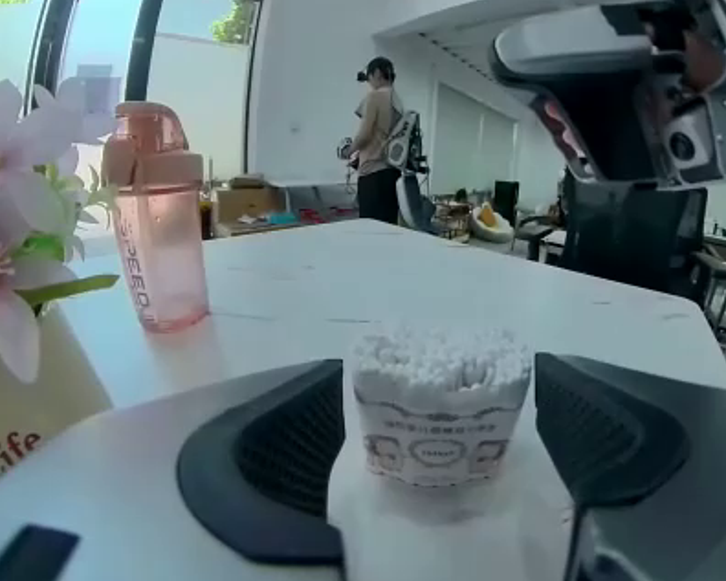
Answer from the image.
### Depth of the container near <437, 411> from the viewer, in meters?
About 0.10 m.

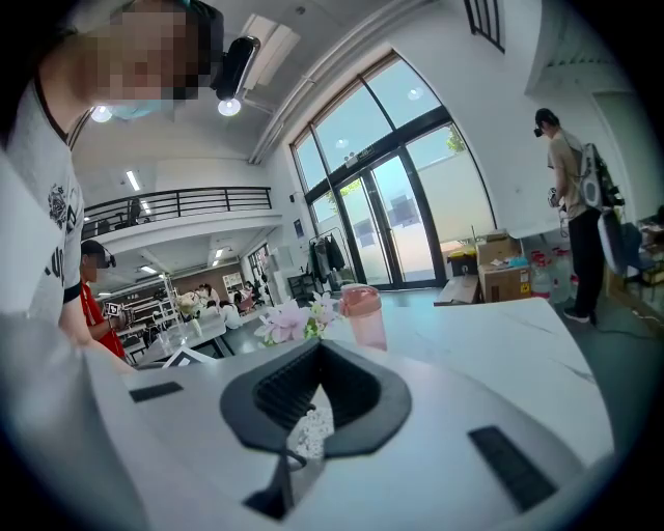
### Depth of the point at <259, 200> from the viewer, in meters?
About 4.30 m.

